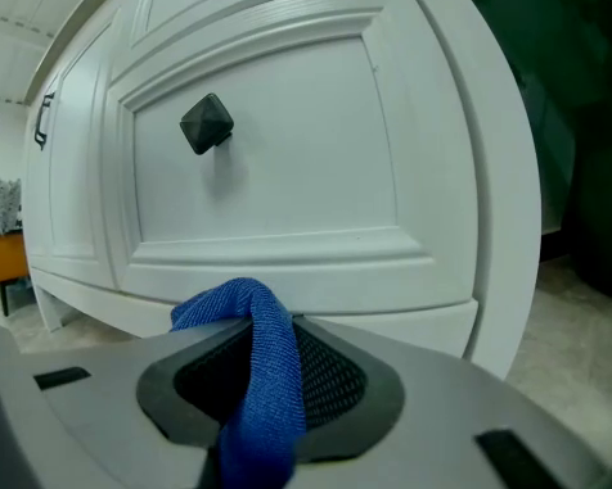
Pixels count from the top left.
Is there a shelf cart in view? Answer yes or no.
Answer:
No.
What distance is pixel (297, 118) from the camera at, in millimetres?
Answer:
101 millimeters.
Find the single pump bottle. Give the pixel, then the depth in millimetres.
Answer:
Can't see any single pump bottle.
Where in the image can you see the cloth?
Answer:
(264, 380)
